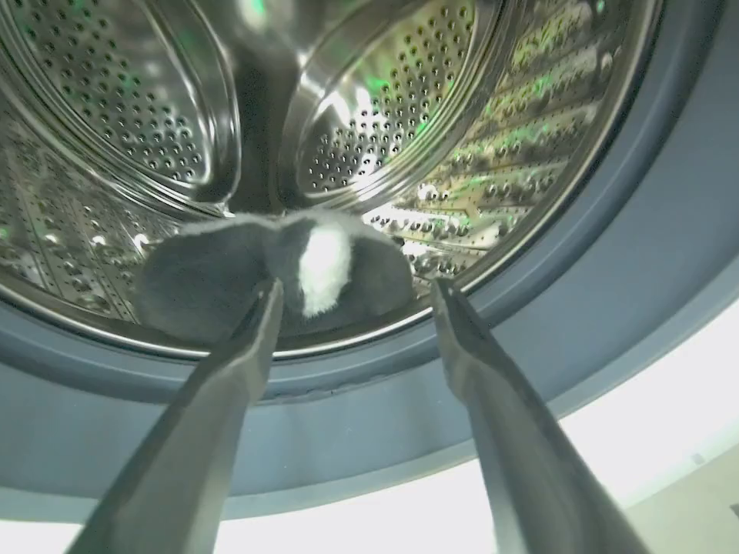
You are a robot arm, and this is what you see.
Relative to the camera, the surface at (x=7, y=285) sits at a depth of 142 mm.
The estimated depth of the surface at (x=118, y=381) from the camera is 166 mm.
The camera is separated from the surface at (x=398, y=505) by 240 mm.
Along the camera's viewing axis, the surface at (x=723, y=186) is 136 mm out.
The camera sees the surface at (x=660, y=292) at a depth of 159 mm.
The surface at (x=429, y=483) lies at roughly 226 mm from the camera.
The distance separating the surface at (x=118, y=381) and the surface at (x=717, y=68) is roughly 270 mm.
